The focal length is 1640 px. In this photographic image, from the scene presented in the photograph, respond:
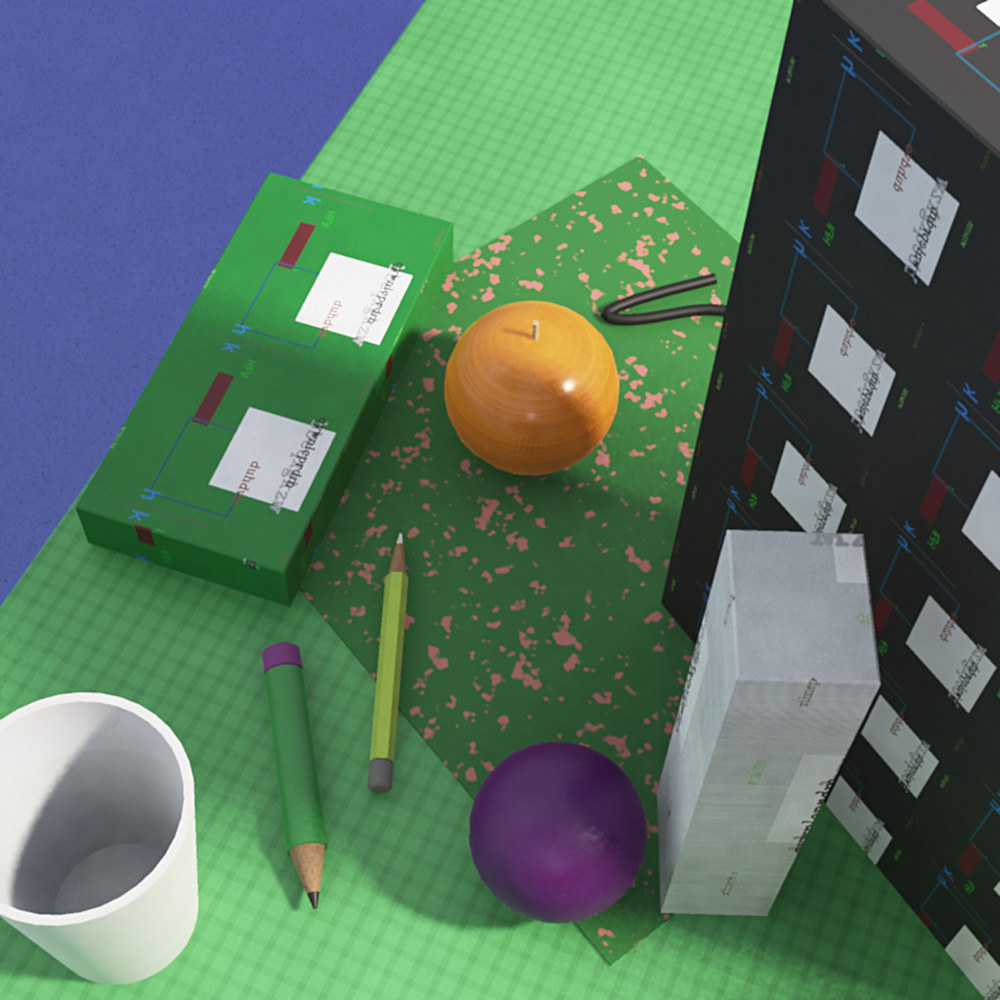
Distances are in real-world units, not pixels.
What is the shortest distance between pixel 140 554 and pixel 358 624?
0.10 m

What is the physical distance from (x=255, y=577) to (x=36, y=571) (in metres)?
0.10

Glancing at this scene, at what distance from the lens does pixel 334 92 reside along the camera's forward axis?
85.46 inches

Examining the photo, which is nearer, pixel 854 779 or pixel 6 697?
pixel 854 779

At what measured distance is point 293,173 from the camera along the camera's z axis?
209.0cm

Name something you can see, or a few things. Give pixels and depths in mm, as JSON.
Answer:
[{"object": "pencil", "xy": [388, 675], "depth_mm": 646}, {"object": "box", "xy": [764, 716], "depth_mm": 463}]

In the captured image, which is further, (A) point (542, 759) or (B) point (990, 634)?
(A) point (542, 759)

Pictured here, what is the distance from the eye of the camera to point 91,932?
1.677 feet

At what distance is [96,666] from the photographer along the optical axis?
2.152ft

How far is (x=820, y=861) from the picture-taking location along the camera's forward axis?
2.032 ft

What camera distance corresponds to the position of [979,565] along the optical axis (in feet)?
1.52

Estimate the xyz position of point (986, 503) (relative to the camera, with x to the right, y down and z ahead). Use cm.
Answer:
(13.2, 0.1, 44.5)

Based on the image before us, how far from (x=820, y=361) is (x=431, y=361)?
0.29m

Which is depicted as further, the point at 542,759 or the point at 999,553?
the point at 542,759

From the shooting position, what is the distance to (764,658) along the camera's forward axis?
447 mm

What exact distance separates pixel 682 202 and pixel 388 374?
0.602ft

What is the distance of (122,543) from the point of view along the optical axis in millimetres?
674

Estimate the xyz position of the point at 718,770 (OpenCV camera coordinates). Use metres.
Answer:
(0.066, 0.082, 0.495)
